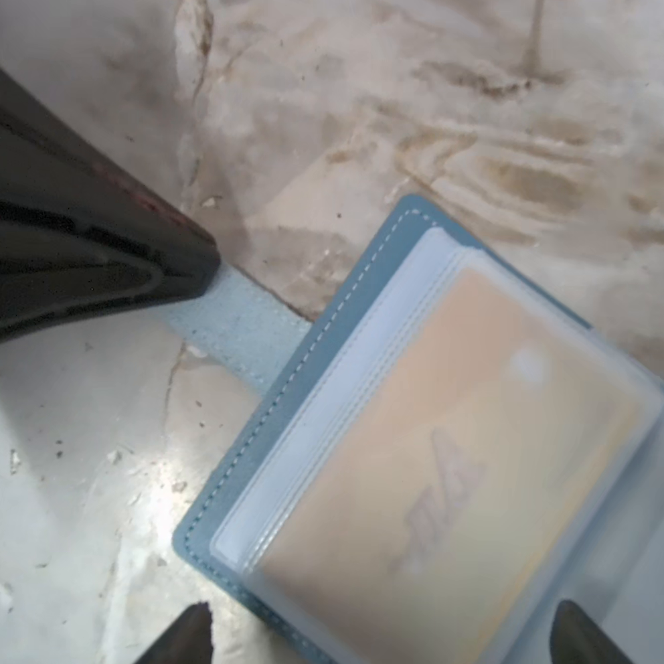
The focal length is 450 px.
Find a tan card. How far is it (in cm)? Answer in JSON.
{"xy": [470, 460], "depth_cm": 10.8}
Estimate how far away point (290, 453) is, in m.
0.109
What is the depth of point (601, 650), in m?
0.077
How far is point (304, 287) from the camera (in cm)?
11.9
